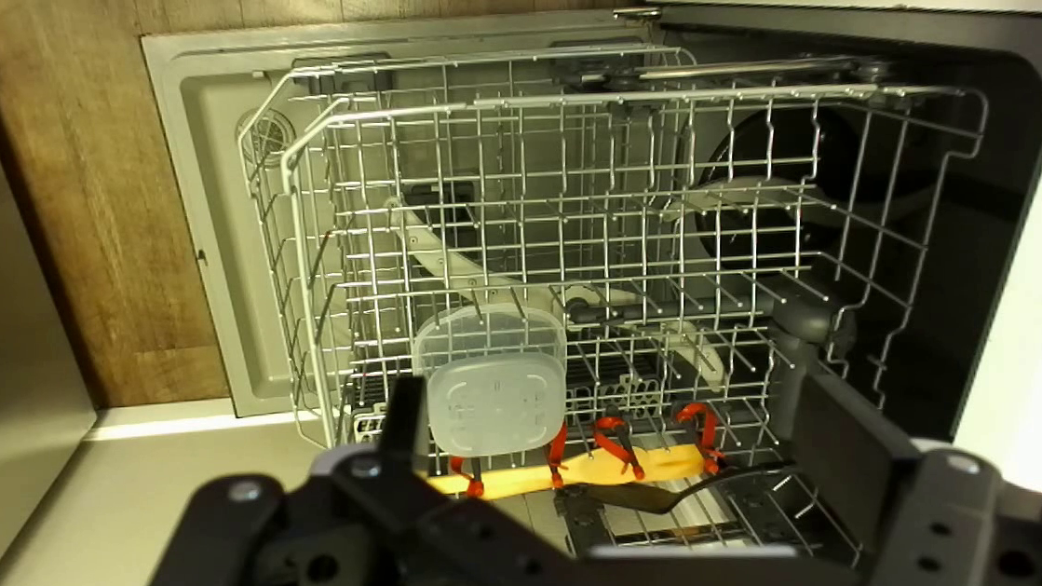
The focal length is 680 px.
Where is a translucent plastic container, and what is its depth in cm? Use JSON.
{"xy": [488, 355], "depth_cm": 65.6}
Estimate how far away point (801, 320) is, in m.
0.717
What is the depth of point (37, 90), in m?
1.082
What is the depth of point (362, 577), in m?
0.117
